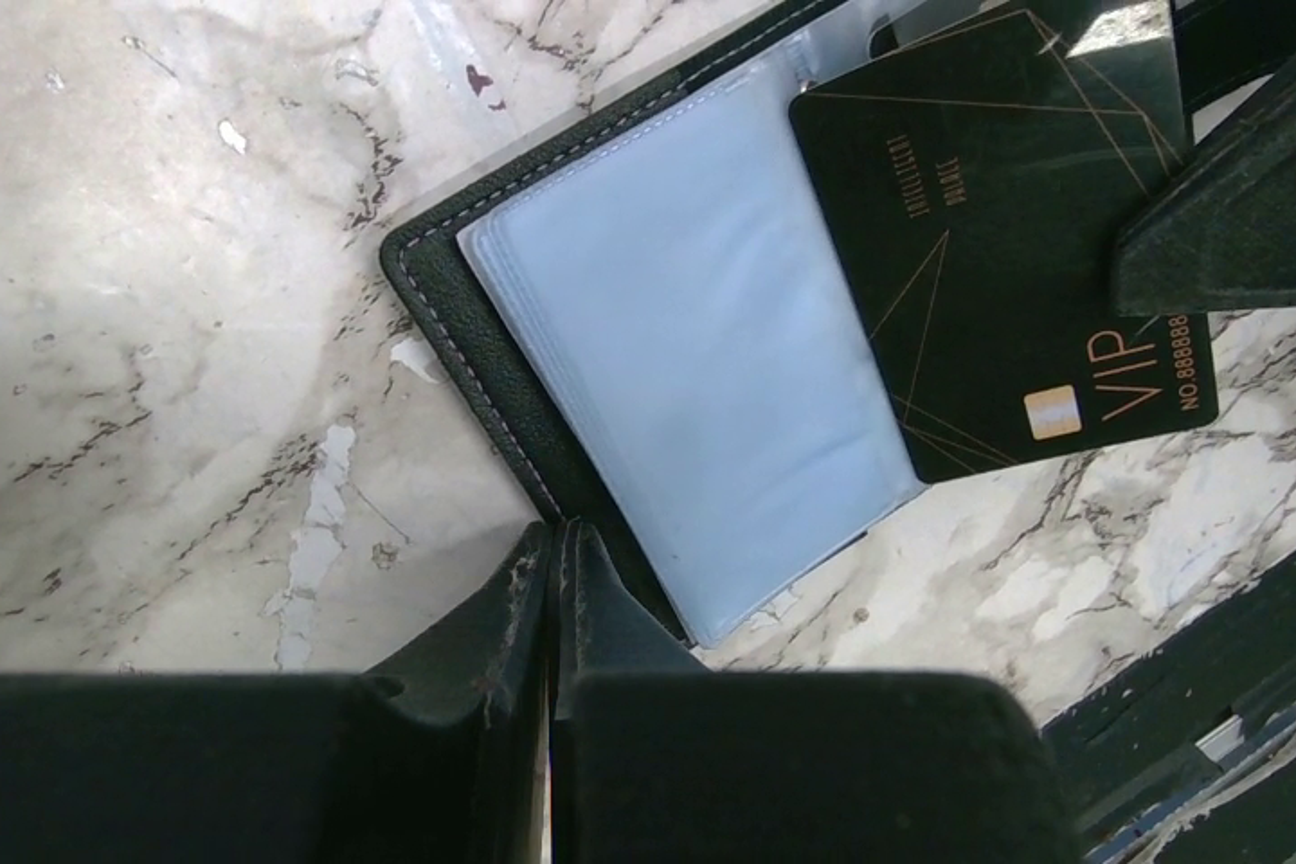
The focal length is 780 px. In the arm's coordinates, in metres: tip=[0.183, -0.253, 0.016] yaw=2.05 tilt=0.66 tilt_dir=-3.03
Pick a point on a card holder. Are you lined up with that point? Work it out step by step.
Card holder: pixel (621, 283)
Spot straight below the gripper: (555, 530)
Offset right in the picture ~ 0.011 m
Offset up in the picture ~ 0.049 m
Picture right, in the arm's axes = (cos(yaw), sin(yaw)) = (cos(2.05), sin(2.05)) = (-0.461, 0.887)
Picture up, in the arm's axes = (-sin(yaw), cos(yaw)) = (-0.887, -0.461)
Move = offset right * picture right + offset up * picture up = 0.011 * (-0.461, 0.887) + 0.049 * (-0.887, -0.461) = (-0.049, -0.013) m
Target = tip + move = (0.183, -0.253) + (-0.049, -0.013) = (0.134, -0.266) m
Distance to move = sqrt((-0.049)**2 + (-0.013)**2) = 0.051 m
Lined up (within 0.02 m)? 0.051 >= 0.02, so no
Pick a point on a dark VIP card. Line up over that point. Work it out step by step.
Dark VIP card: pixel (987, 153)
Spot straight below the gripper: (555, 530)
Offset right in the picture ~ 0.067 m
Offset up in the picture ~ 0.070 m
Picture right, in the arm's axes = (cos(yaw), sin(yaw)) = (cos(2.05), sin(2.05)) = (-0.461, 0.887)
Picture up, in the arm's axes = (-sin(yaw), cos(yaw)) = (-0.887, -0.461)
Move = offset right * picture right + offset up * picture up = 0.067 * (-0.461, 0.887) + 0.070 * (-0.887, -0.461) = (-0.093, 0.027) m
Target = tip + move = (0.183, -0.253) + (-0.093, 0.027) = (0.090, -0.226) m
Distance to move = sqrt((-0.093)**2 + 0.027**2) = 0.097 m
Lined up before the move (within 0.02 m)? 0.097 >= 0.02, so no
